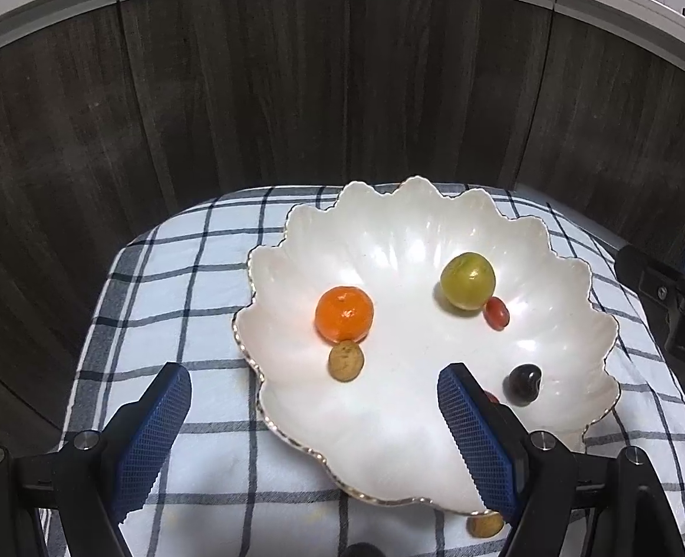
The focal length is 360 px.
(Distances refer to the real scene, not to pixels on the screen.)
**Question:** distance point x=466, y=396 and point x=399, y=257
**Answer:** Looks like 250 mm.

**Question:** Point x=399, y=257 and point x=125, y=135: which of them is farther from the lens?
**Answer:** Point x=125, y=135 is the more distant one.

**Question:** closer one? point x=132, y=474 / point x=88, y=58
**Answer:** Point x=132, y=474, it seems.

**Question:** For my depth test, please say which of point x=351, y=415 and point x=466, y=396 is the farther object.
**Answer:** Point x=351, y=415.

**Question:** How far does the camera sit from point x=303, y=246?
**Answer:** Approximately 296 mm.

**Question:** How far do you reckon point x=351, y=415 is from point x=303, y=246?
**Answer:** Roughly 139 mm.

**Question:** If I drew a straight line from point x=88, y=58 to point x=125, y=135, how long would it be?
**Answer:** Just about 125 mm.

